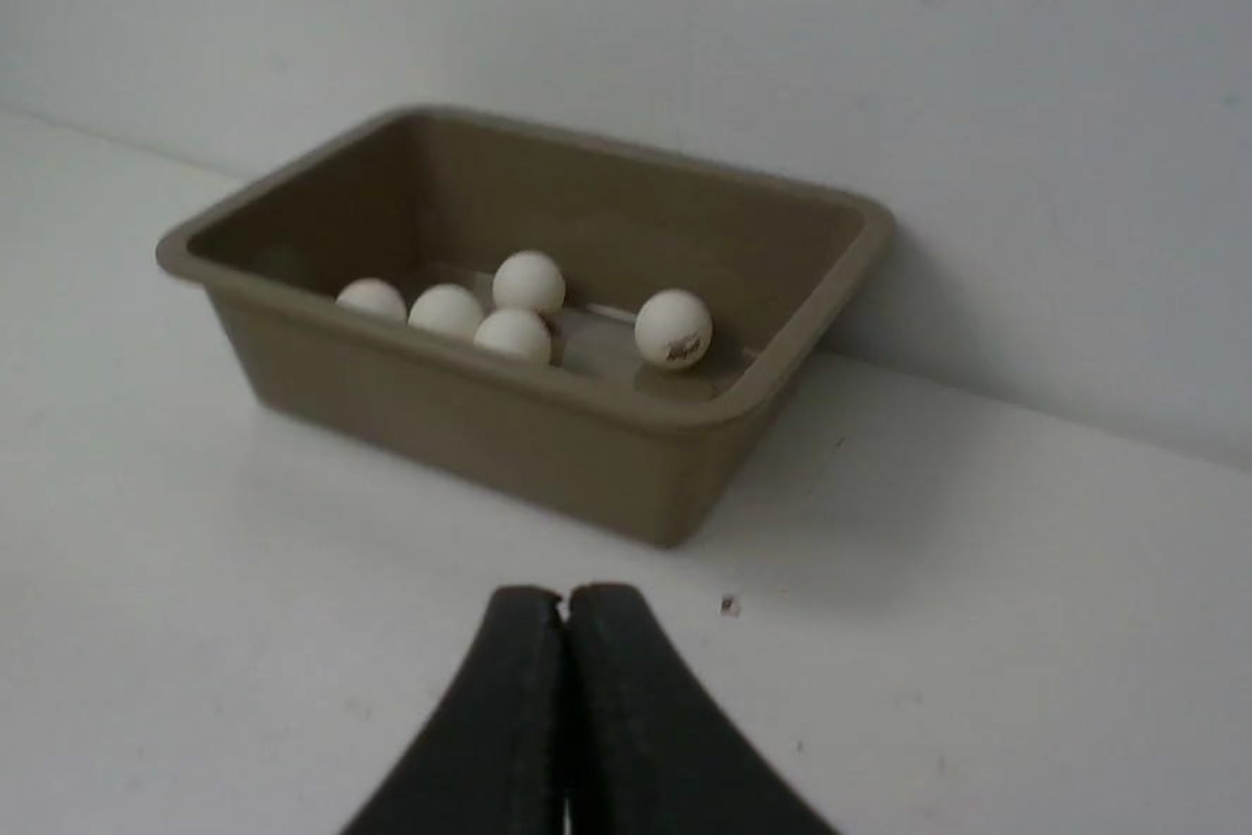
* **width of the table tennis ball at [674, 329] in scene:** 4.0 centimetres
